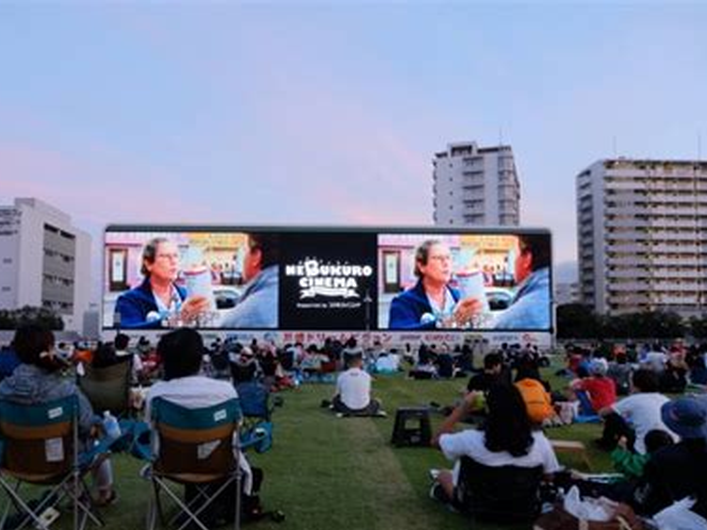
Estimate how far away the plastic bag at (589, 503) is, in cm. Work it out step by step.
Opposite edges: (562, 496), (613, 517)
Real size ≈ 34.6 cm
Size in the image = √((613 − 562)² + (517 − 496)²) = 55 px
Focal length ≈ 610 px
Distance = focal length × real size / size in the image = 610 × 34.6 / 55 = 383.7 cm
